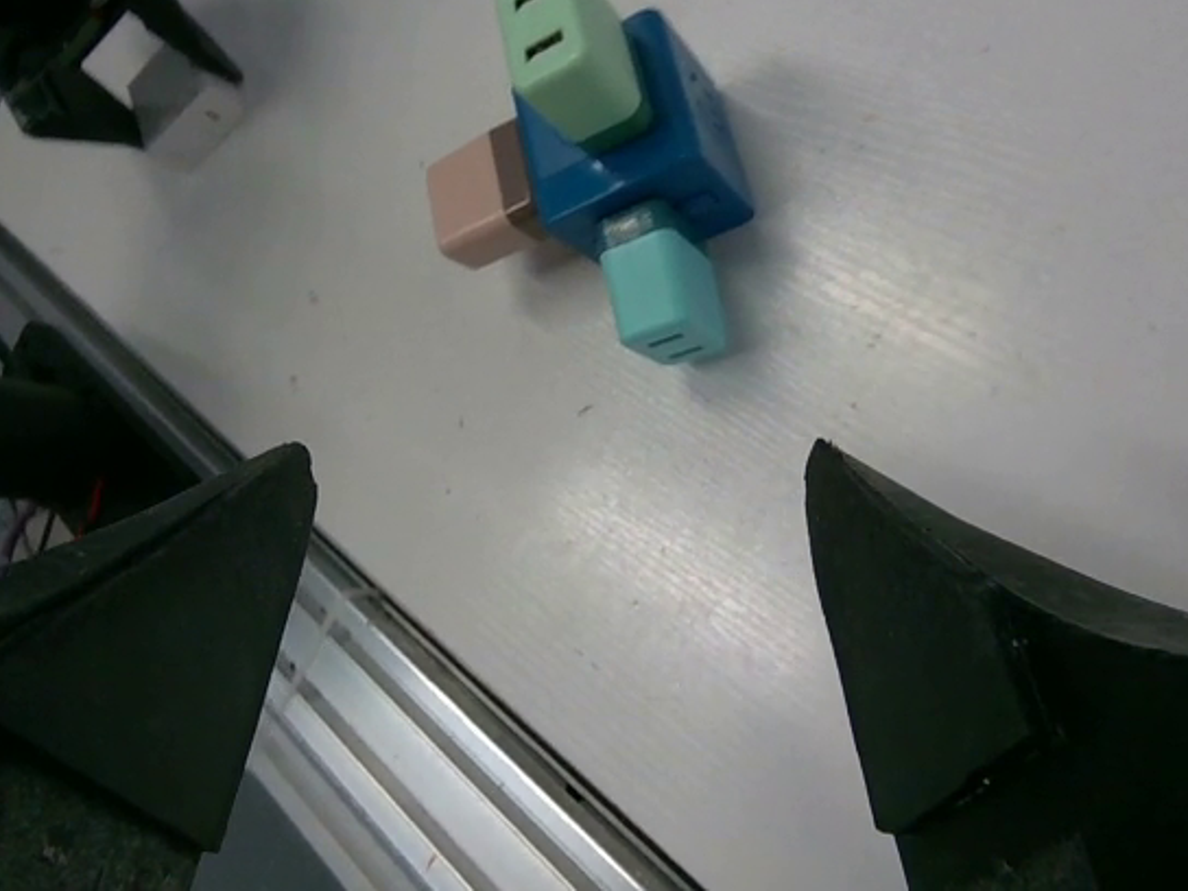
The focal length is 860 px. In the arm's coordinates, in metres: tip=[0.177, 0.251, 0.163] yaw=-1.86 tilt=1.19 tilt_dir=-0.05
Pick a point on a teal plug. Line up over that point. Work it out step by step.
Teal plug: at (662, 284)
Spot straight below the gripper: (816, 521)
Error right in the image ≈ -0.028 m
Error up in the image ≈ 0.071 m
Image right, in the arm's axes = (cos(yaw), sin(yaw)) = (cos(-1.86), sin(-1.86)) = (-0.285, -0.958)
Image up, in the arm's axes = (-sin(yaw), cos(yaw)) = (0.958, -0.285)
Move = error right × image right + error up × image up = -0.028 × (-0.285, -0.958) + 0.071 × (0.958, -0.285) = (0.076, 0.007) m
Target = tip + move = (0.177, 0.251) + (0.076, 0.007) = (0.253, 0.258) m
Length of the move = √(0.076² + 0.007²) = 0.076 m
Lined up already (within 0.02 m)? 0.076 ≥ 0.02, so no
